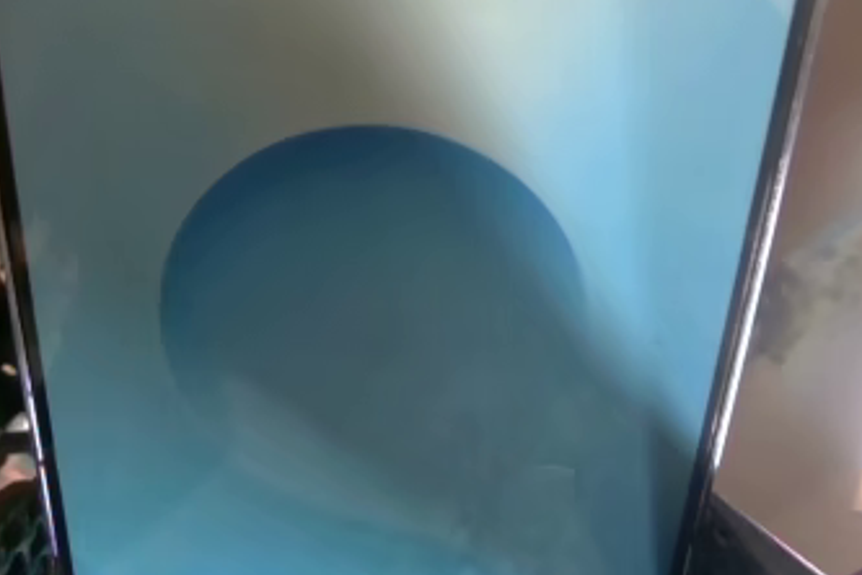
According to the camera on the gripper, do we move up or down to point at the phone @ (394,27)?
up

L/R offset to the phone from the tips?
right 0.3 cm

